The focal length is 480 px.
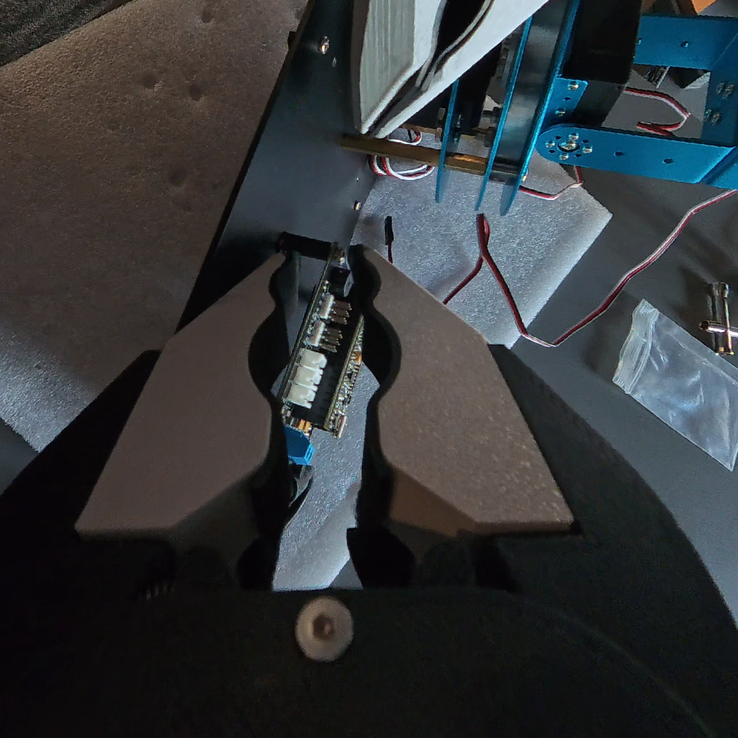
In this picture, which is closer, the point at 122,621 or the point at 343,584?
the point at 122,621

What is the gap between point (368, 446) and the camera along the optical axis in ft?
0.26

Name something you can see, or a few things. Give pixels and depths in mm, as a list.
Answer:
- white foam sheet (70,156): 212 mm
- plate (299,156): 142 mm
- green circuit board (320,347): 153 mm

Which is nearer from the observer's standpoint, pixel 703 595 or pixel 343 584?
pixel 703 595

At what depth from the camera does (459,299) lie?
0.27 m

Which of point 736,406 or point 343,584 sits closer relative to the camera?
point 343,584

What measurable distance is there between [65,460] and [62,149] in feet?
0.69

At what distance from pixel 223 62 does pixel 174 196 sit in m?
0.09

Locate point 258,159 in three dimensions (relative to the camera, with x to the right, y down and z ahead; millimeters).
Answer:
(-29, -54, 116)

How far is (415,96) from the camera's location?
0.377 ft

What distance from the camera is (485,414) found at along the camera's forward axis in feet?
0.28

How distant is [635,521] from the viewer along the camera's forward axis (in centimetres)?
7.1

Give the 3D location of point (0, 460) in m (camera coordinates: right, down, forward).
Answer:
(-0.156, 0.038, 0.199)

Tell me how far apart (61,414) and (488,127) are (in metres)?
0.22

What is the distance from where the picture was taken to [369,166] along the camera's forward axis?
0.24 m

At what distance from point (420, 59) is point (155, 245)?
0.17m

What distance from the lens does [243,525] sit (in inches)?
2.92

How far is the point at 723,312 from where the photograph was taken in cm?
31.8
